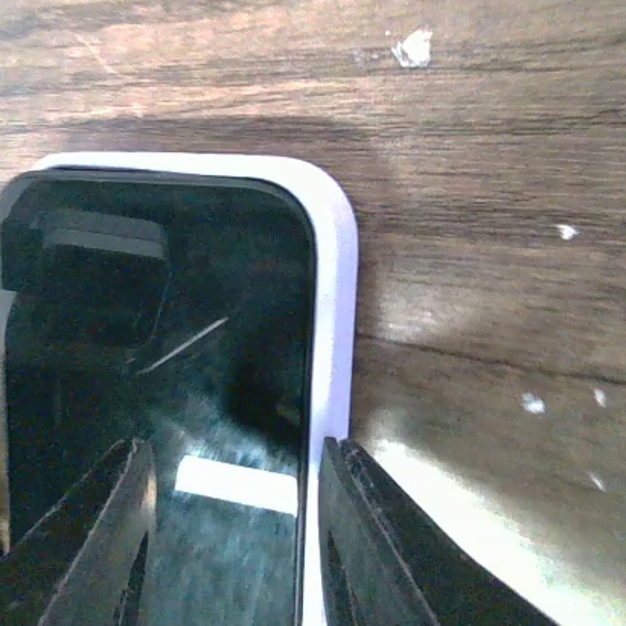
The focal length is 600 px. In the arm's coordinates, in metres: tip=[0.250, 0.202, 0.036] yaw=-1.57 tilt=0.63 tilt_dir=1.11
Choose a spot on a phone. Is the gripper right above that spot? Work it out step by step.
Phone: at (177, 294)
Where the gripper would land: (268, 449)
Gap right in the image ≈ -0.019 m
Gap up in the image ≈ 0.025 m
Image right, in the arm's axes = (cos(yaw), sin(yaw)) = (cos(-1.57), sin(-1.57)) = (0.001, -1.000)
Image up, in the arm's axes = (-sin(yaw), cos(yaw)) = (1.000, 0.001)
Move = gap right × image right + gap up × image up = -0.019 × (0.001, -1.000) + 0.025 × (1.000, 0.001) = (0.025, 0.019) m
Goal = tip + move = (0.250, 0.202) + (0.025, 0.019) = (0.275, 0.221) m
Length of the move = √(0.025² + 0.019²) = 0.031 m
Lined up (within 0.02 m)? 0.031 ≥ 0.02, so no
